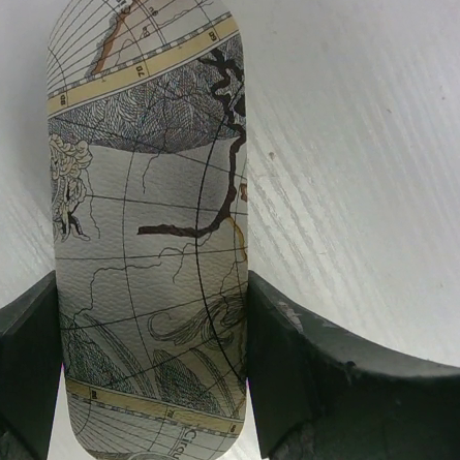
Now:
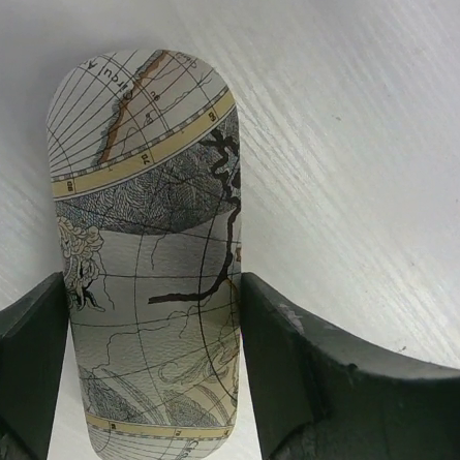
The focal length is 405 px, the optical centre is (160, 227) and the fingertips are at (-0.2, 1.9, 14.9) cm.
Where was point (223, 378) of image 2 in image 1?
[227, 347]
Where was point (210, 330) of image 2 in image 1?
[210, 277]
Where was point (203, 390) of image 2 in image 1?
[201, 357]
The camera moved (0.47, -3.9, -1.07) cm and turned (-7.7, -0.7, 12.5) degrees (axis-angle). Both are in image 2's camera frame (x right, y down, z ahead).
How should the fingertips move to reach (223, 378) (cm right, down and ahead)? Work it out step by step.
Same point in image 1: (227, 347)
Lens distortion: small
Corrected for the turn = (227, 347) rotated by (7.7, 0.7, -12.5) degrees = (248, 273)
Disparity in y = 273 - 378 = -105 px
Pixels from centre = 273 - 227 = 46 px
Depth = (focal length * move down - pixels from centre * move ahead) / disparity = (405 * (-3.9) - 46 * (-1.07)) / (-105) = (-1579.5 - (-49.22)) / (-105) = -1530.28 / (-105) = 14.6 cm
Right of the camera = (x - centre x) * depth / focal length = (223 - 160) * 14.6 / 405 = 2.3 cm
Down from the camera = (y - centre y) * depth / focal length = (378 - 227) * 14.6 / 405 = 5.4 cm
From the fingertips = (right, down, depth) - fingertips = (2.3, 5.4, 14.6) - (-0.2, 1.9, 14.9) = (2.5, 3.5, -0.3) cm
Between the fingers? no
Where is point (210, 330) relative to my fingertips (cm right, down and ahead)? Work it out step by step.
Same point in image 1: (210, 277)
Lens distortion: small
Corrected for the turn = (210, 277) rotated by (7.7, 0.7, -12.5) degrees = (218, 210)
Disparity in y = 210 - 330 = -120 px
Pixels from centre = 210 - 227 = -17 px
Depth = (focal length * move down - pixels from centre * move ahead) / disparity = (405 * (-3.9) - (-17) * (-1.07)) / (-120) = (-1579.5 - 18.19) / (-120) = -1597.69 / (-120) = 13.3 cm
Right of the camera = (x - centre x) * depth / focal length = (210 - 160) * 13.3 / 405 = 1.6 cm
Down from the camera = (y - centre y) * depth / focal length = (330 - 227) * 13.3 / 405 = 3.4 cm
From the fingertips = (right, down, depth) - fingertips = (1.6, 3.4, 13.3) - (-0.2, 1.9, 14.9) = (1.8, 1.5, -1.6) cm
Between the fingers? yes
